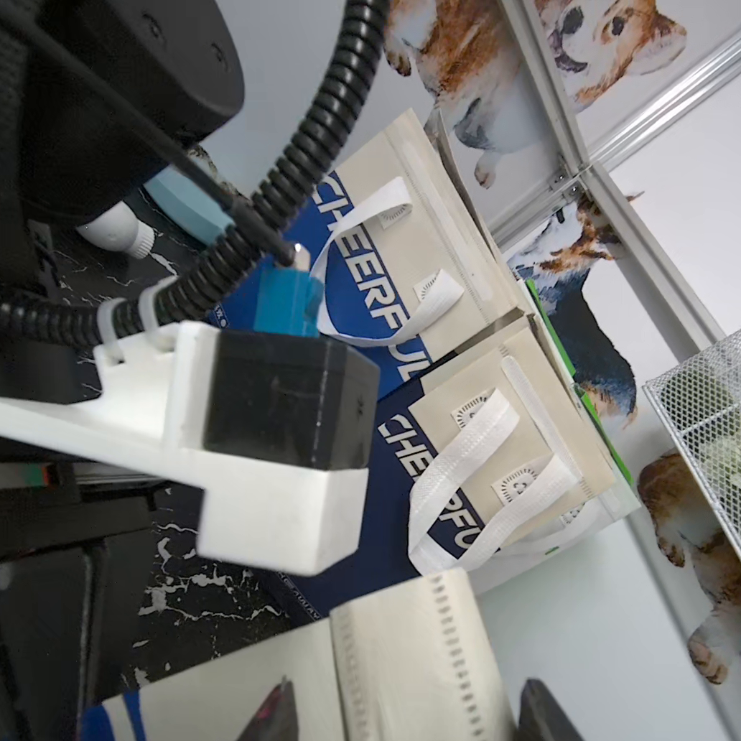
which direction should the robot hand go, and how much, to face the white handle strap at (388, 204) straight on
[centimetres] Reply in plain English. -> Translate 2.1 centimetres to the left and 6.6 centimetres up.
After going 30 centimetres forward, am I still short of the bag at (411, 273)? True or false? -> true
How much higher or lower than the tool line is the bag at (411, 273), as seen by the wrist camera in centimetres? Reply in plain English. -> That's 1.6 centimetres up, gripper frame.
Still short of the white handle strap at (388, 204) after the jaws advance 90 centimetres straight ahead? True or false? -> false
